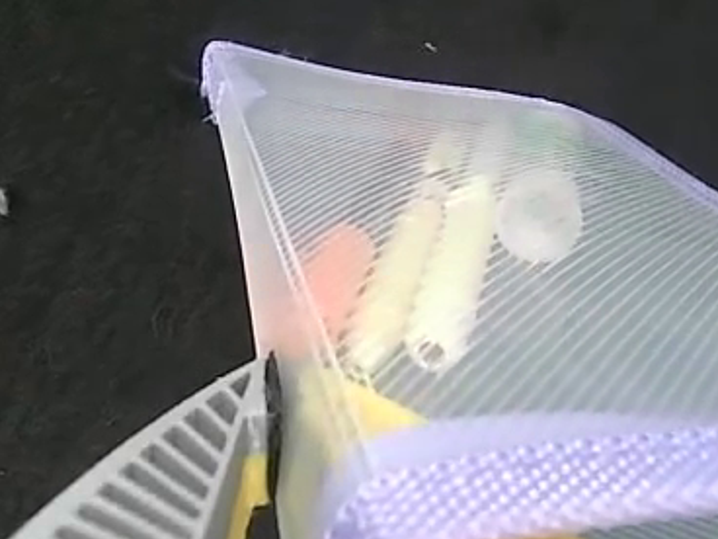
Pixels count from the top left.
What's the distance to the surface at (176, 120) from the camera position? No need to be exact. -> roughly 0.27 metres
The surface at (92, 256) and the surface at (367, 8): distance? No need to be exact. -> roughly 0.12 metres
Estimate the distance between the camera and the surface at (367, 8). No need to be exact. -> roughly 0.28 metres
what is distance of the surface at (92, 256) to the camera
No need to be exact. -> roughly 0.27 metres
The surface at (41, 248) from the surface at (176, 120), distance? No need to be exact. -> roughly 0.06 metres
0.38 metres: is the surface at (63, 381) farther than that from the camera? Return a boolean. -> false
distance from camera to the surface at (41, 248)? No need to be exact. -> roughly 0.26 metres
